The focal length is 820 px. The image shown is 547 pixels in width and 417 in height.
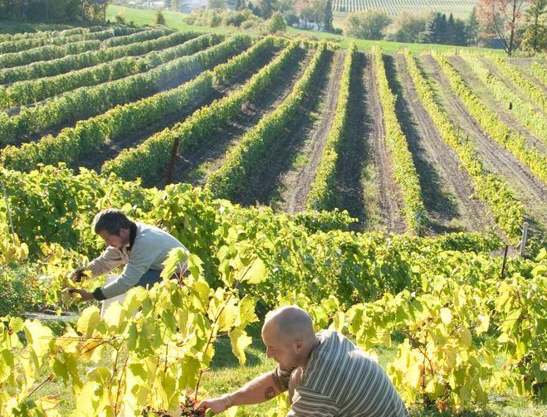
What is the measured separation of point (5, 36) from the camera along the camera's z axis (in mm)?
52526

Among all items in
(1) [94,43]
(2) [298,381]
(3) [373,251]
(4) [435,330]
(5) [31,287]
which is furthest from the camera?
(1) [94,43]

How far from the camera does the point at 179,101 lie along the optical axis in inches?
1435

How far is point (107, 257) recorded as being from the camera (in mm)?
6457

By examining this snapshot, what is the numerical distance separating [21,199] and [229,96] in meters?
29.4

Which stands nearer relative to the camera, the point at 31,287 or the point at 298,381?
the point at 298,381

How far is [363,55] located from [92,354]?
6069 centimetres

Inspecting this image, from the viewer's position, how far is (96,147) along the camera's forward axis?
28118 millimetres

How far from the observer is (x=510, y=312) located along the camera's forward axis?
684 centimetres

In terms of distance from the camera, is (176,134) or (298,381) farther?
(176,134)

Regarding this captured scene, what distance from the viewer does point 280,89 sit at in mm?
44890

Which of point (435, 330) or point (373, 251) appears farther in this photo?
point (373, 251)

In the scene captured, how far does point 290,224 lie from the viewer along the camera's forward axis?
12.6 metres

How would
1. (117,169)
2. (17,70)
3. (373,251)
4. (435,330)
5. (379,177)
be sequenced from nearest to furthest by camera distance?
(435,330) < (373,251) < (117,169) < (379,177) < (17,70)

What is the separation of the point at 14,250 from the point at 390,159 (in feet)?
77.9

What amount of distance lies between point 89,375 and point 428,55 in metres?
66.6

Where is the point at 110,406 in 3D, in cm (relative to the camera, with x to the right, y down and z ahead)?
(-78, 96, 397)

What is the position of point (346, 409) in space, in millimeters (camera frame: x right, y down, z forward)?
(359, 995, 3990)

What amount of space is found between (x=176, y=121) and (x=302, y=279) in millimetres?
24503

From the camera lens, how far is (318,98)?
4385 cm

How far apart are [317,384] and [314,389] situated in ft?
0.11

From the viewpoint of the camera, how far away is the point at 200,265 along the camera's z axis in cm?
396

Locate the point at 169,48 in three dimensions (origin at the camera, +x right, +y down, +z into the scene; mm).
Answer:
(-6660, -10329, 54860)
